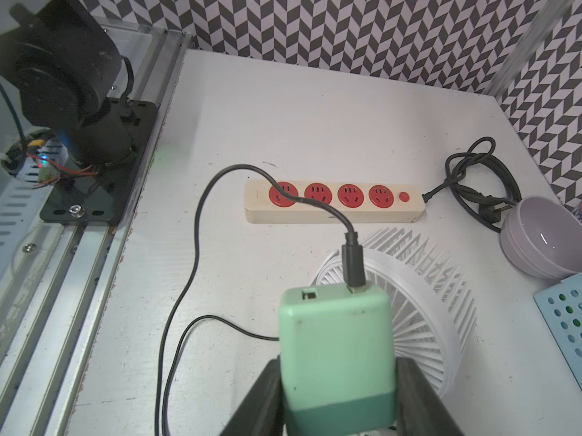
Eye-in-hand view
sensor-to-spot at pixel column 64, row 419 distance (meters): 0.22
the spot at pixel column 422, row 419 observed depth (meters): 0.06
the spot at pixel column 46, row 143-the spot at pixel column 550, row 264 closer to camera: spot at pixel column 550, row 264
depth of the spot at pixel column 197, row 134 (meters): 0.39
